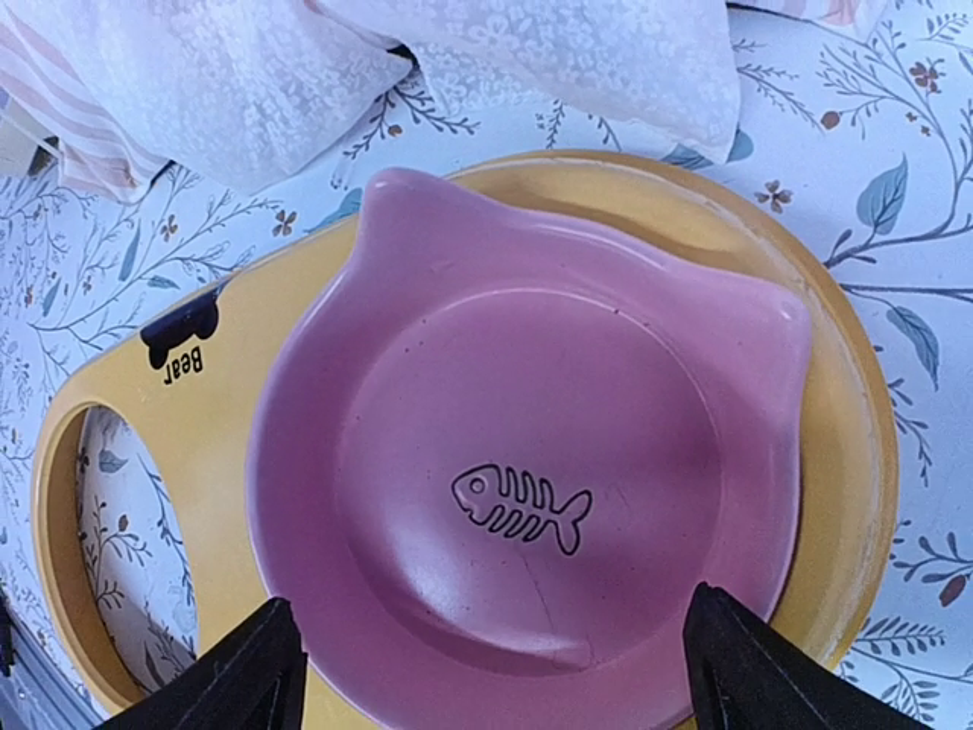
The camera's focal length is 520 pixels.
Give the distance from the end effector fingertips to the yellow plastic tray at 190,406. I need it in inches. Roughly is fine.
4 inches

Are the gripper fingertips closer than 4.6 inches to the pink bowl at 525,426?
yep

